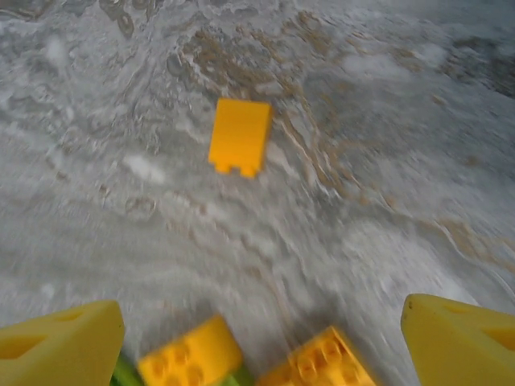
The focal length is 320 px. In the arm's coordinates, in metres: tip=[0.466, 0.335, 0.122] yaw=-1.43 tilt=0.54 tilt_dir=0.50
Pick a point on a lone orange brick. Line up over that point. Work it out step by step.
Lone orange brick: pixel (240, 136)
Where the gripper would land: (294, 261)
Error right in the image ≈ -0.028 m
Error up in the image ≈ 0.075 m
Image right, in the arm's axes = (cos(yaw), sin(yaw)) = (cos(-1.43), sin(-1.43)) = (0.140, -0.990)
Image up, in the arm's axes = (-sin(yaw), cos(yaw)) = (0.990, 0.140)
Move = error right × image right + error up × image up = -0.028 × (0.140, -0.990) + 0.075 × (0.990, 0.140) = (0.070, 0.038) m
Target = tip + move = (0.466, 0.335) + (0.070, 0.038) = (0.536, 0.373) m
Length of the move = √(0.070² + 0.038²) = 0.080 m
Lined up already (within 0.02 m)? 0.080 ≥ 0.02, so no
